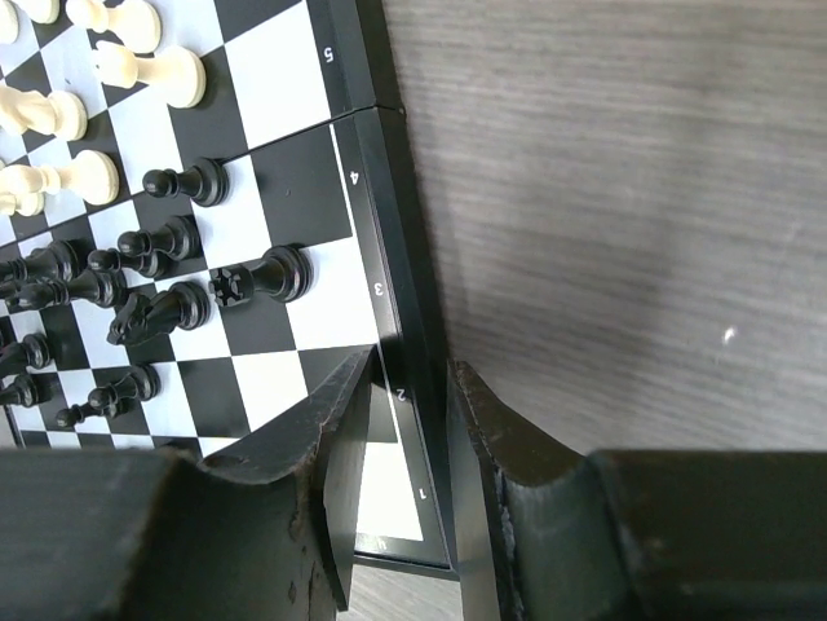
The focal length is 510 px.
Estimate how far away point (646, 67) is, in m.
0.12
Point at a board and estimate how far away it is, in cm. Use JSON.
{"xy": [297, 123], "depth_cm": 14.3}
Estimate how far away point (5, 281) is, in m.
0.22
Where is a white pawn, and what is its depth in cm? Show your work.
Pixel: (173, 71)
Edges: (96, 49), (205, 86)
Apparent size = √((205 − 96)² + (86 − 49)²) = 115 px
Real size ≈ 3.4 cm
Depth = focal length × real size / apparent size = 510 × 3.4 / 115 = 15.1 cm
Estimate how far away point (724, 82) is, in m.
0.11
